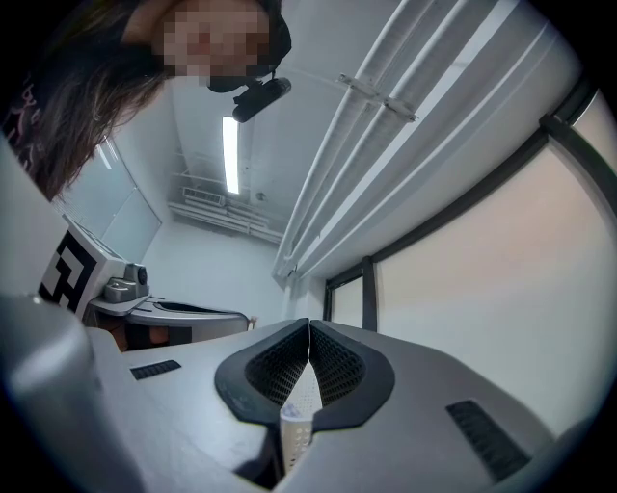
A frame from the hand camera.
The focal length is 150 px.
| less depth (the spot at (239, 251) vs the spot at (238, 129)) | The spot at (238, 129). |
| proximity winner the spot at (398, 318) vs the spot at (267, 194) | The spot at (398, 318). |
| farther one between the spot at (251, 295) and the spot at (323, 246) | The spot at (251, 295). |
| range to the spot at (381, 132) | 0.6 metres. |
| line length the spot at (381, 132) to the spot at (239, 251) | 3.0 metres. |
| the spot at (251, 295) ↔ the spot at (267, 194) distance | 1.9 metres. |
